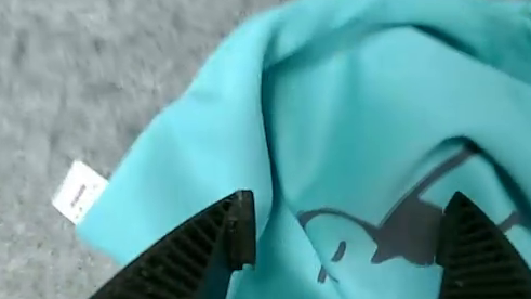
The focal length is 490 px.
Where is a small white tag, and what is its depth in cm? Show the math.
Location: (79, 193)
Edge pixels: (60, 212), (92, 170)
Size in pixels = √((92 − 60)² + (212 − 170)²) = 53 px
Real size ≈ 1.7 cm
Depth = focal length × real size ÷ size in pixels = 490 × 1.7 ÷ 53 = 15.7 cm
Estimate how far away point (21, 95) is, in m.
0.150
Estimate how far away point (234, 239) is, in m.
0.114
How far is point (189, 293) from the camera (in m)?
0.092
